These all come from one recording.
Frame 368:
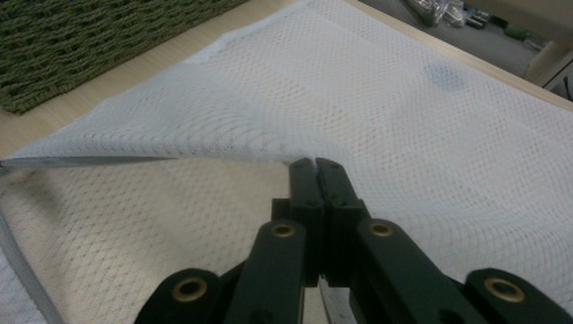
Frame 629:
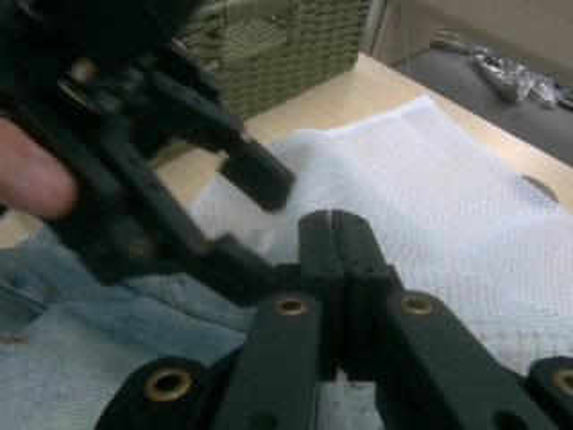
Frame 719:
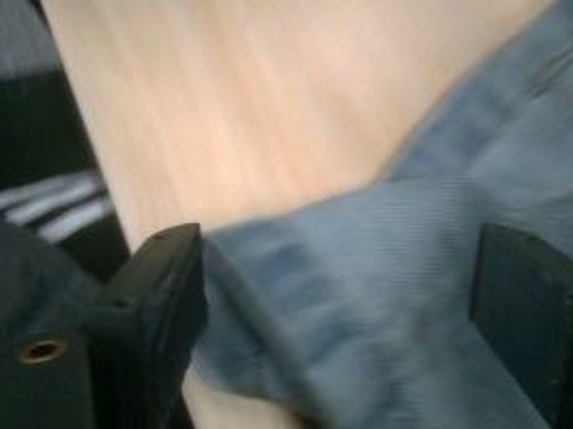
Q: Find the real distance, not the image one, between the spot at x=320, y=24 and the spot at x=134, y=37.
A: 0.065 metres
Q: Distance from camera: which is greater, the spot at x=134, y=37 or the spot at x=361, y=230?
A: the spot at x=134, y=37
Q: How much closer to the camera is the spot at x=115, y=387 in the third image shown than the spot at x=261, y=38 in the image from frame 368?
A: 0.257 metres
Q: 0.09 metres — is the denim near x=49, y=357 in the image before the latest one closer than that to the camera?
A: nope
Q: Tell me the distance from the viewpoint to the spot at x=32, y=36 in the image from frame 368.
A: 0.216 metres
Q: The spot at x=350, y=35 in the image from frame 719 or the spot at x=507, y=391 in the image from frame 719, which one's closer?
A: the spot at x=507, y=391 in the image from frame 719
